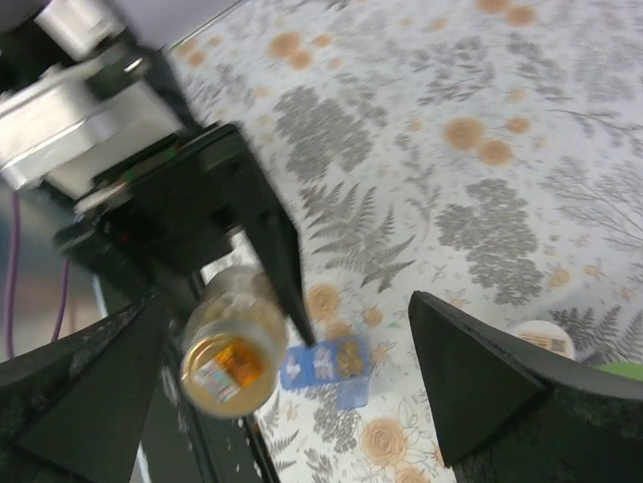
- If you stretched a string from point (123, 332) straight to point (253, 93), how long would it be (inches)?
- 21 in.
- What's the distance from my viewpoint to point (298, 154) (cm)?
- 53 cm.
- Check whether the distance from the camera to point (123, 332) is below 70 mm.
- No.
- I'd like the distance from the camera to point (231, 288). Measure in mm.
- 225 mm.
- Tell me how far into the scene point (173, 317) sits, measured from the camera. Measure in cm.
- 23 cm.
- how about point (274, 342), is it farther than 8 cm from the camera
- Yes.
